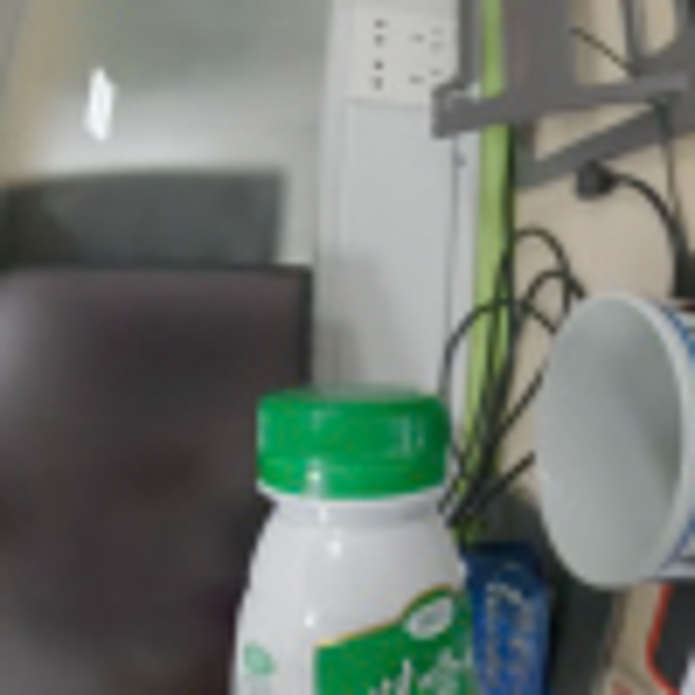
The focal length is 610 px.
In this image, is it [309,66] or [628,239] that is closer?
[628,239]

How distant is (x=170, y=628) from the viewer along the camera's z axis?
30.5 cm

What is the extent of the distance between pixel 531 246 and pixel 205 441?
24.8cm

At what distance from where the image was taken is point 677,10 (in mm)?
218

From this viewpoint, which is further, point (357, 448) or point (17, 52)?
point (17, 52)

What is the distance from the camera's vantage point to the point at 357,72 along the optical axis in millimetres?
420

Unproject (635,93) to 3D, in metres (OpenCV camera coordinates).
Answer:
(0.129, -0.124, 0.240)

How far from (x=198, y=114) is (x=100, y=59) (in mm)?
99

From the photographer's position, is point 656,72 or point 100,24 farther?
point 100,24

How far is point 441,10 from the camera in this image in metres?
0.421

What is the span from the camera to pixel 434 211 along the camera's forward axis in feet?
1.435

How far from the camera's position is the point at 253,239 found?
43.5cm

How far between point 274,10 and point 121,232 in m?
0.211

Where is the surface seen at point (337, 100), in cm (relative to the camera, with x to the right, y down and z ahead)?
(-0.8, -18.4, 42.3)

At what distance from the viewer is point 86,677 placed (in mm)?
289

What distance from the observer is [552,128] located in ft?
1.185

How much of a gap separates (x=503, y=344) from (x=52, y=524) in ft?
1.051

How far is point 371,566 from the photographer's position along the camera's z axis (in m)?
0.091

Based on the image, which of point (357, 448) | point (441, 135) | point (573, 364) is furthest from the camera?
point (441, 135)

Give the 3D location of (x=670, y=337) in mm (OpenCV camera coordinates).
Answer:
(74, -5, 127)

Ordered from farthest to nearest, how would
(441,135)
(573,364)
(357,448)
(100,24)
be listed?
1. (100,24)
2. (441,135)
3. (573,364)
4. (357,448)

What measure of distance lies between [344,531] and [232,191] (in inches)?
14.84

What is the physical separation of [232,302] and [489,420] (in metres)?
0.199
